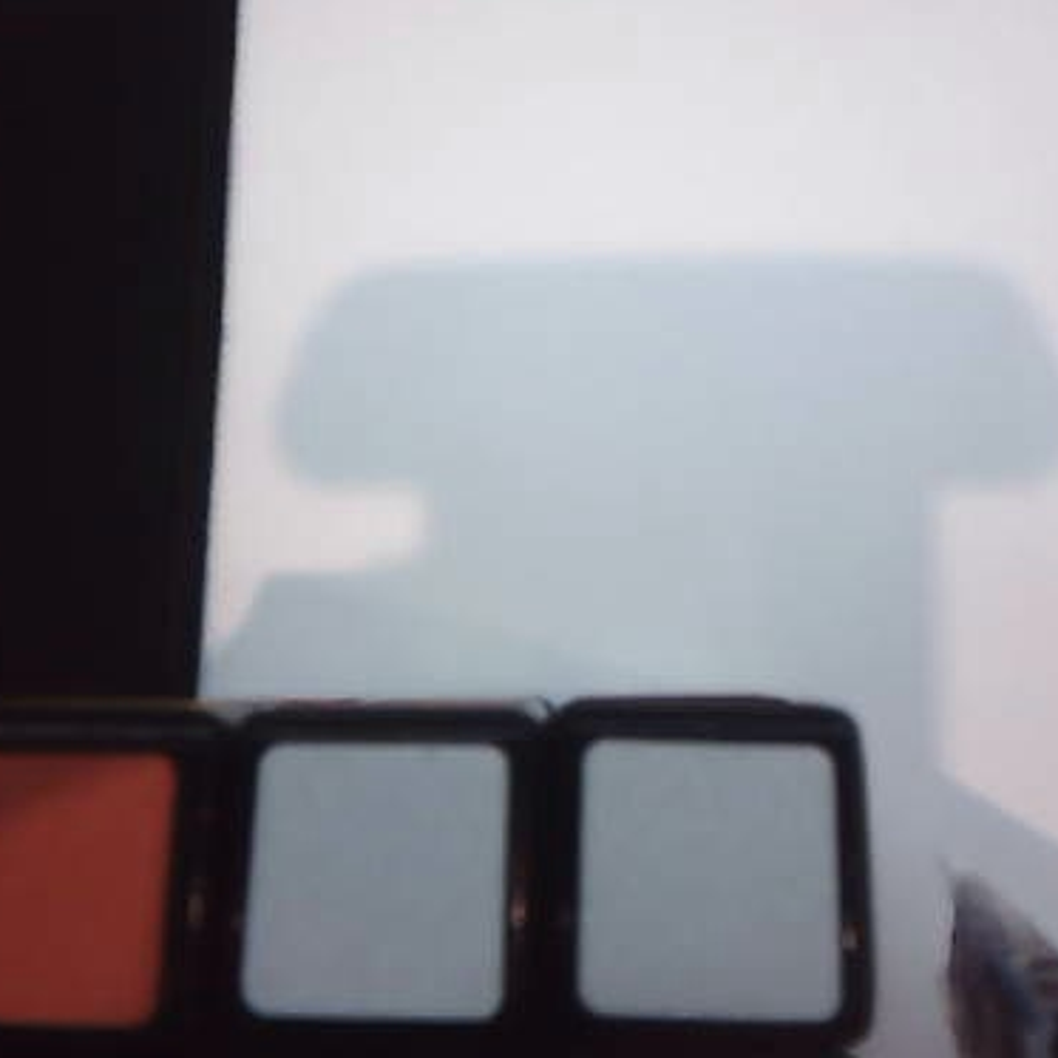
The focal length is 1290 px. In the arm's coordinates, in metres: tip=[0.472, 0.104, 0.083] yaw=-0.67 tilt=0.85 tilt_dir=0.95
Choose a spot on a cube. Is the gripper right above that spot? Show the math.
Cube: pixel (392, 872)
Spot straight below the gripper: (443, 875)
Offset right in the image ≈ 0.000 m
Offset up in the image ≈ 0.001 m
Image right, in the arm's axes = (cos(yaw), sin(yaw)) = (cos(-0.67), sin(-0.67)) = (0.784, -0.621)
Image up, in the arm's axes = (-sin(yaw), cos(yaw)) = (0.621, 0.784)
Move = offset right · image right + offset up · image up = 0.000 · (0.784, -0.621) + 0.001 · (0.621, 0.784) = (0.001, 0.001) m
New position = tip + move = (0.472, 0.104) + (0.001, 0.001) = (0.473, 0.105) m
Distance to move = √(0.001² + 0.001²) = 0.001 m
Lined up (within 0.02 m)? 0.001 < 0.02, so yes
